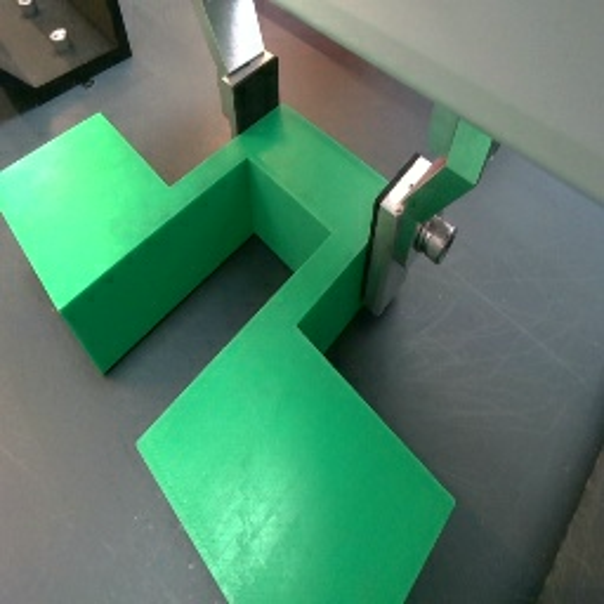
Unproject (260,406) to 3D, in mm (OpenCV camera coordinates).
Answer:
(-10, 22, 102)

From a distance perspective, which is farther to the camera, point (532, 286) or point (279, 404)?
point (532, 286)

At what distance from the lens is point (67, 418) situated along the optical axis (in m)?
0.12

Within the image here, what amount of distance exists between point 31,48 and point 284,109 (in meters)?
0.17

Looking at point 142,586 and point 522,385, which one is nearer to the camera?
point 142,586

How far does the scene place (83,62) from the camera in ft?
0.69

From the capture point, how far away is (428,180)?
10.7 centimetres

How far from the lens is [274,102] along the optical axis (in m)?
0.17

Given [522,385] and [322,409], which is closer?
[322,409]

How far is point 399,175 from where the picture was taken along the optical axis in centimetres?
12.1

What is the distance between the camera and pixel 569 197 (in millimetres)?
168

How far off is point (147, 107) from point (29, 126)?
6.2 centimetres

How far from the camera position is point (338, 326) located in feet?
0.47

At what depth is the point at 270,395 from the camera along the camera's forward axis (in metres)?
0.10

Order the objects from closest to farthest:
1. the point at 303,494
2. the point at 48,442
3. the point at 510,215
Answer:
the point at 303,494, the point at 48,442, the point at 510,215

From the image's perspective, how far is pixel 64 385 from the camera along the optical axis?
128mm

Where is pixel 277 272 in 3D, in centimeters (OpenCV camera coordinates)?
(-0.7, -0.9, 15.2)

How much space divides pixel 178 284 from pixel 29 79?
148 mm

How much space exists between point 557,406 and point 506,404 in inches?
0.68

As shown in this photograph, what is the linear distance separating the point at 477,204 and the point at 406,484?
0.11 meters

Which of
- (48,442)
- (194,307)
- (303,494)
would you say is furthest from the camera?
(194,307)

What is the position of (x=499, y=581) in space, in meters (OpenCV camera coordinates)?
(0.056, 0.058, 0.100)

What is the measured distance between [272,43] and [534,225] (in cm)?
17.1
